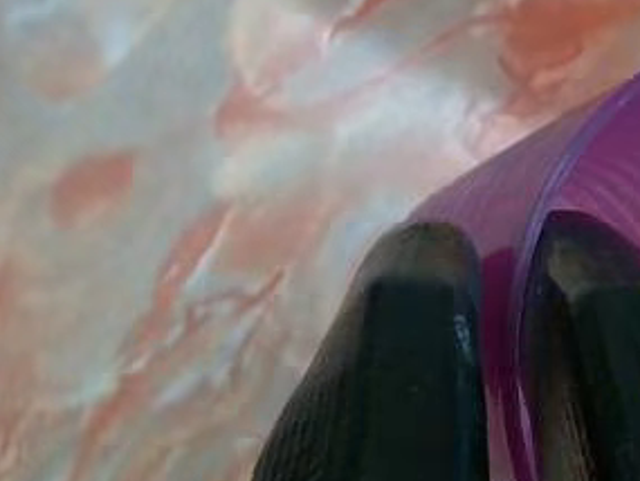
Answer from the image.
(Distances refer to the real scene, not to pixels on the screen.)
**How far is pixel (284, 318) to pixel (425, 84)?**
2.6in.

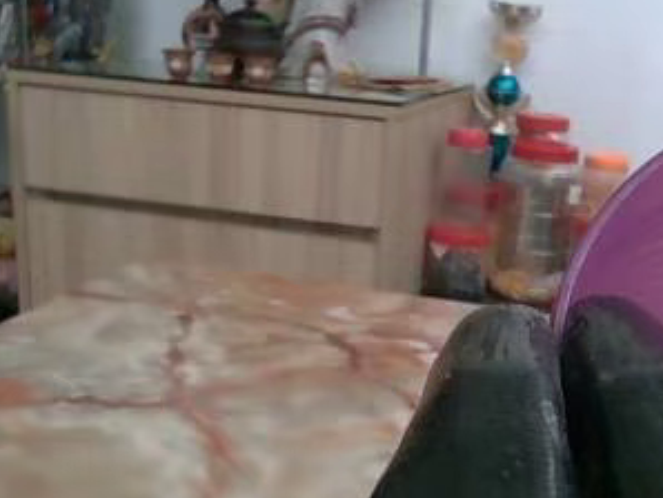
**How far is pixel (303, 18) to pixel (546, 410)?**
59.6in.

